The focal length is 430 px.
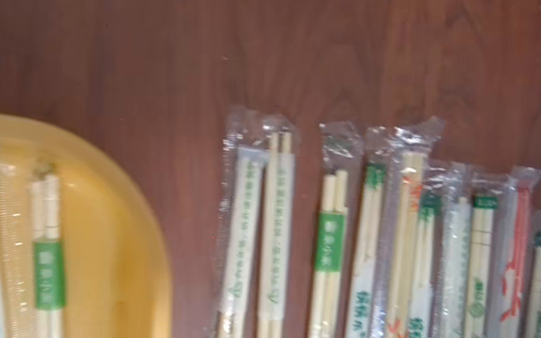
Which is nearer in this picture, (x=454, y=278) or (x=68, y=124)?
(x=68, y=124)

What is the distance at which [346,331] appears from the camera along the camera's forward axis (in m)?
0.227

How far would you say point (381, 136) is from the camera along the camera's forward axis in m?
0.220

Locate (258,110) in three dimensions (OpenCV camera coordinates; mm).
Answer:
(-7, -25, 199)

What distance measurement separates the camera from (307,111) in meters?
0.208

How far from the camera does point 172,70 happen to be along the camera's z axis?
18.4 centimetres

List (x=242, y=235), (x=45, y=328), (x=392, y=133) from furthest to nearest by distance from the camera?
(x=392, y=133), (x=242, y=235), (x=45, y=328)

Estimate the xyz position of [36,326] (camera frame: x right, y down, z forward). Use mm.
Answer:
(-96, 60, 162)

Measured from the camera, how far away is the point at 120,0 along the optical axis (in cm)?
17.4

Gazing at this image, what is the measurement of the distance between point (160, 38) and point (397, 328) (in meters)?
0.179

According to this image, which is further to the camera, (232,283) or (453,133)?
(453,133)

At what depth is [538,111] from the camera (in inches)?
10.04

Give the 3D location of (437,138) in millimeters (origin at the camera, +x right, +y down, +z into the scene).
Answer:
(79, -14, 229)

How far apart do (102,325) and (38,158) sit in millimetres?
71

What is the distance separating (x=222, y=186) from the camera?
0.642 feet

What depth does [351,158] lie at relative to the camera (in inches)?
8.55

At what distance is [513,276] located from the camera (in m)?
0.257

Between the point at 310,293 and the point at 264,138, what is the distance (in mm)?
77

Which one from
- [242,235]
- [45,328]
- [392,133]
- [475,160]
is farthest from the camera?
[475,160]

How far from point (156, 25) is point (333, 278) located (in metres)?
0.140

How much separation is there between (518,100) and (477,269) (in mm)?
86

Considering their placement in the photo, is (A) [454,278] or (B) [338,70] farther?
(A) [454,278]

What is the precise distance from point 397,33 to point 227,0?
85 mm
